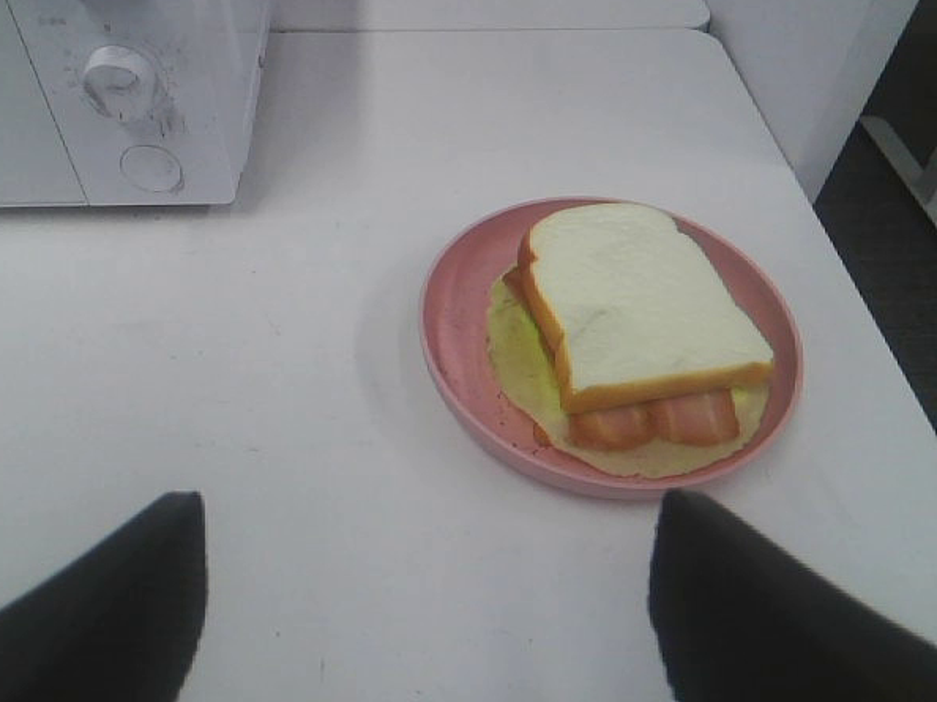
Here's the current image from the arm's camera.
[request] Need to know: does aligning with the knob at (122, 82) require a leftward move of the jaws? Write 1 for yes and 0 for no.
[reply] 1
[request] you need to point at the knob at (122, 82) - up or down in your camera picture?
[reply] up
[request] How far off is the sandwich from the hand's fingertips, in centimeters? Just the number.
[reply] 29.6
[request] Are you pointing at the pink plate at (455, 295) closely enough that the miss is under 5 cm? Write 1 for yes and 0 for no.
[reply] 0
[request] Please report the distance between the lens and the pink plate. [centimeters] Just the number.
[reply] 46.7
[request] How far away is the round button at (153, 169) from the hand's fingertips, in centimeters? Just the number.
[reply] 42.6
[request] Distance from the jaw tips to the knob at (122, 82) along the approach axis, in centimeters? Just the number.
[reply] 34.5
